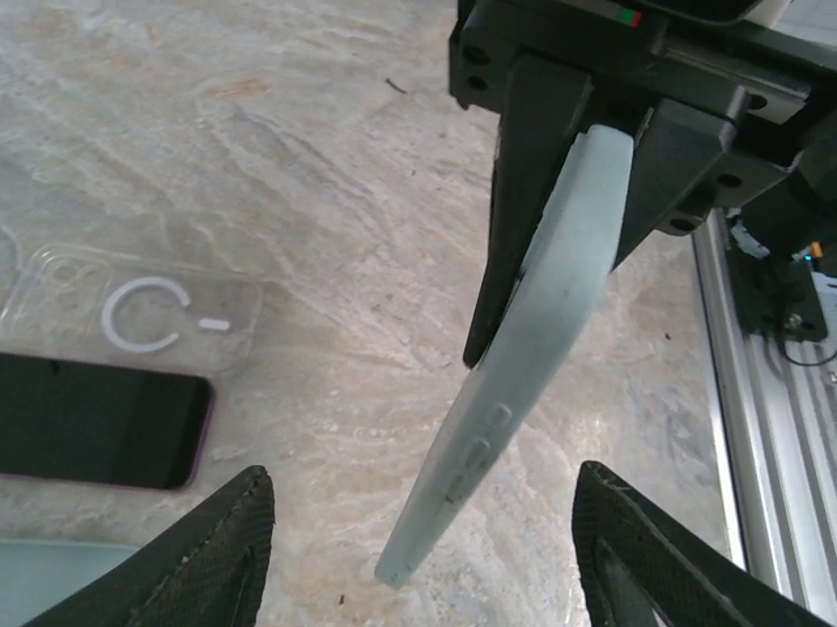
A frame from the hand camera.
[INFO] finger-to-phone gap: 28 centimetres
